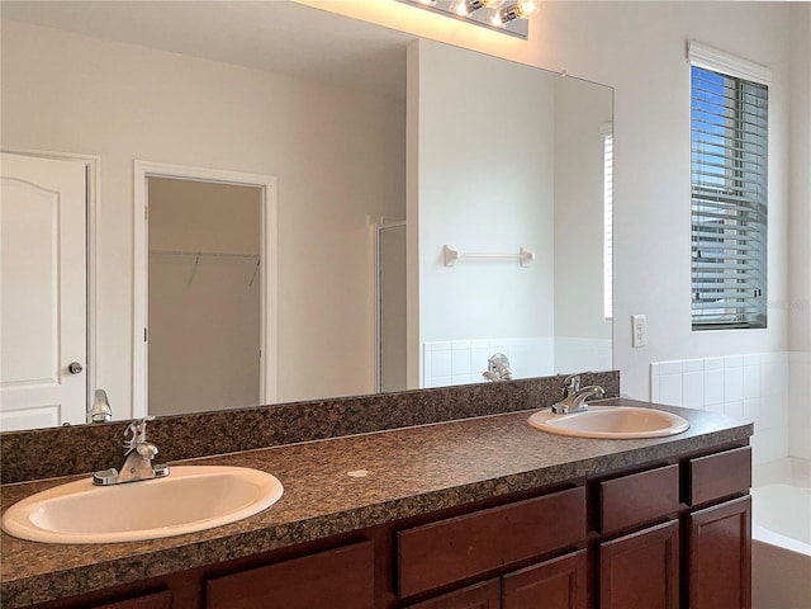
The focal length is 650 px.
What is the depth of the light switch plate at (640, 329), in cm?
258.0
